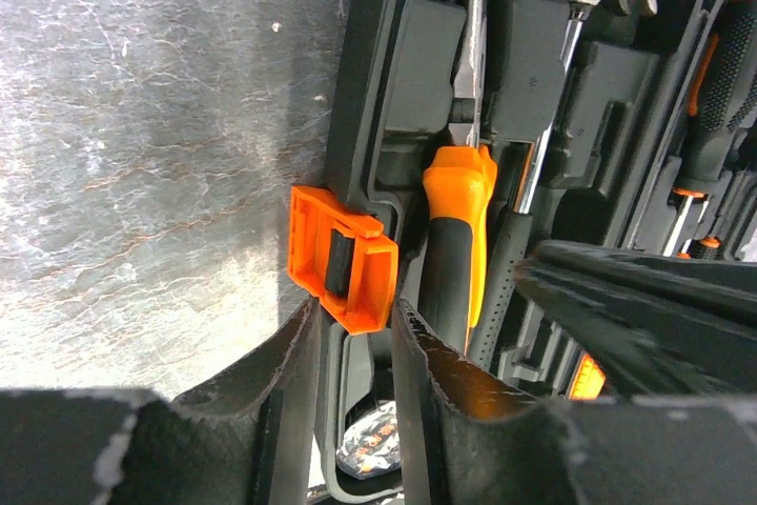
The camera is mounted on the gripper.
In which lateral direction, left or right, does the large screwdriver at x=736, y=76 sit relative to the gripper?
Right.
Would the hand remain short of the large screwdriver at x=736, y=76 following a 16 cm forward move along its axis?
no
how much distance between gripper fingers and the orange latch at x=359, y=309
0.3 cm away.
